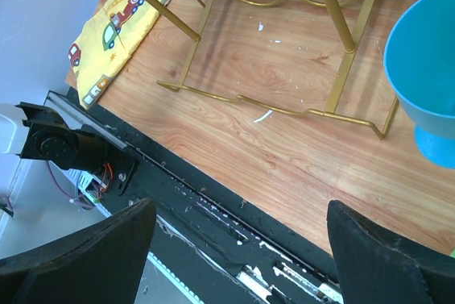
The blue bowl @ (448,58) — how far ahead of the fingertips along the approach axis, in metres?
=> Approximately 0.119 m.
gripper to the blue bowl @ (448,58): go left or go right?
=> Right.
